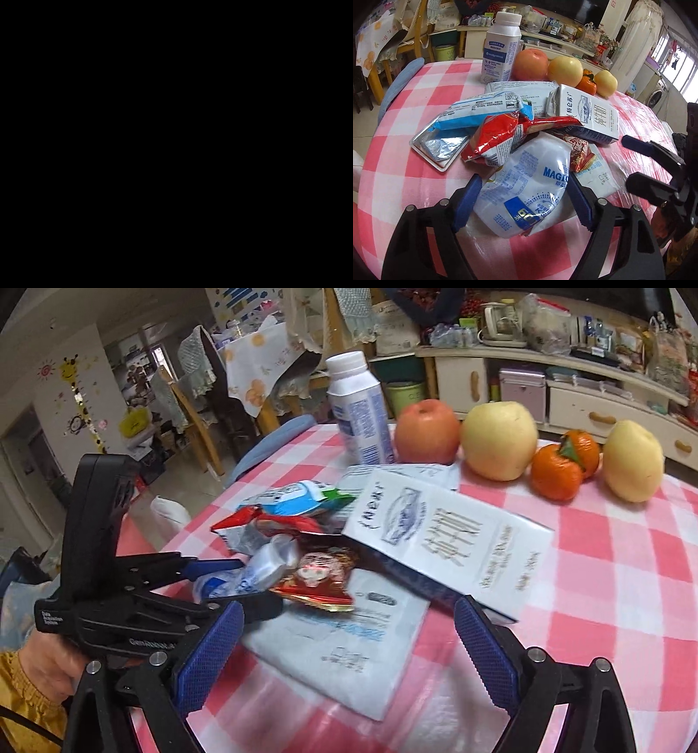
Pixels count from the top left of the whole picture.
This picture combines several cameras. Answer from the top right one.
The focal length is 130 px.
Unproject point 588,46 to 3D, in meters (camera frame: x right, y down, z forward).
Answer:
(0.733, -1.062, 1.082)

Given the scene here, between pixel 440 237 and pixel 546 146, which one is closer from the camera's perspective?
pixel 440 237

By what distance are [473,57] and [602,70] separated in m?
1.163

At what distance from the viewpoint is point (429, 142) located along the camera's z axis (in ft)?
0.379

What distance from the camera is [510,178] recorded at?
0.336 feet

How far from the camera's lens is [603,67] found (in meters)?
1.260

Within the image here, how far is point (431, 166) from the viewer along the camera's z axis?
0.114 meters

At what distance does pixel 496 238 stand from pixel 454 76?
0.905 feet

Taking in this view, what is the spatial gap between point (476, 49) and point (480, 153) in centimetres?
128.3

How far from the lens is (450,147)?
0.122m

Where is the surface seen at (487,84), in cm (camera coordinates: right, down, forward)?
(-6.2, -9.8, 20.9)

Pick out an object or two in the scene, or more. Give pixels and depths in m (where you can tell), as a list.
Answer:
- pink checked table (407,138)
- crushed white plastic bottle (526,185): 0.095 m
- white milk carton (588,114): 0.162 m
- upright white bottle (501,47): 0.161 m
- red snack wrapper (499,138): 0.086 m
- red apple (532,62): 0.213 m

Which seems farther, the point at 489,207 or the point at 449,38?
the point at 449,38

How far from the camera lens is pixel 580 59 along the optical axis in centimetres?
119.1

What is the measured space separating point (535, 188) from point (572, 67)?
24.8 cm

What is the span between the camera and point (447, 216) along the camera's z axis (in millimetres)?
60

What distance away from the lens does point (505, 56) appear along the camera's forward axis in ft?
0.572

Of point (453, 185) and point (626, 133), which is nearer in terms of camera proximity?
point (453, 185)
